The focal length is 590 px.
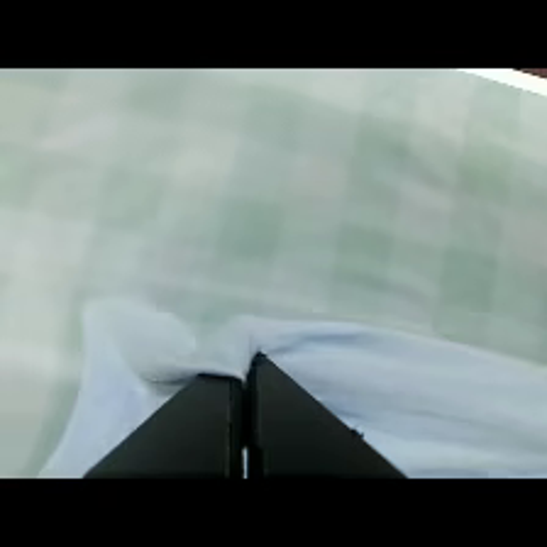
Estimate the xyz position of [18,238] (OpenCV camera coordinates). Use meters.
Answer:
(-0.145, -0.028, 0.359)

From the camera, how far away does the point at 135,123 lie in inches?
14.70

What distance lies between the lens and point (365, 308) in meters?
0.388

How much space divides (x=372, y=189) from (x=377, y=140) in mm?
35

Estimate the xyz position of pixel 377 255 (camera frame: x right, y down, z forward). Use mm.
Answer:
(82, -19, 392)

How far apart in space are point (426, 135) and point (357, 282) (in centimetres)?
11.7

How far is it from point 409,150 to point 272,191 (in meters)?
0.102

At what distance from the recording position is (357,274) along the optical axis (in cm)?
38.8

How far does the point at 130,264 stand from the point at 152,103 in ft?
0.343

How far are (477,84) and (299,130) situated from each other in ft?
0.447

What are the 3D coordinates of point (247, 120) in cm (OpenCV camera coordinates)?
(-0.5, -10.7, 38.6)

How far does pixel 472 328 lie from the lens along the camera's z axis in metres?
0.394

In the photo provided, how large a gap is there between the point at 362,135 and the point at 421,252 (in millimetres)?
90

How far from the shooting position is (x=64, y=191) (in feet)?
1.200

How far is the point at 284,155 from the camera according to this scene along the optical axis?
390mm

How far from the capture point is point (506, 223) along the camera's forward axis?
1.343 feet

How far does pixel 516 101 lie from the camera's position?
1.393 ft

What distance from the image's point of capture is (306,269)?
382mm

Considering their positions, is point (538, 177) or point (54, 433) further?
point (538, 177)
